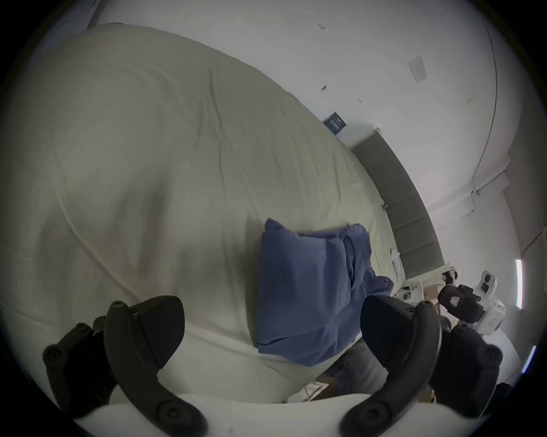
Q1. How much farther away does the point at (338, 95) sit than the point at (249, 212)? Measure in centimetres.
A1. ~67.6 cm

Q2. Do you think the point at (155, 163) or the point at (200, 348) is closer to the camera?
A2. the point at (200, 348)

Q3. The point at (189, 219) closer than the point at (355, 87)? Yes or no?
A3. yes

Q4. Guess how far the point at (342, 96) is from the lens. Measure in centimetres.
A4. ~86.9 cm

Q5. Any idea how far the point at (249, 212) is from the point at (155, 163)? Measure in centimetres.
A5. ~11.8 cm

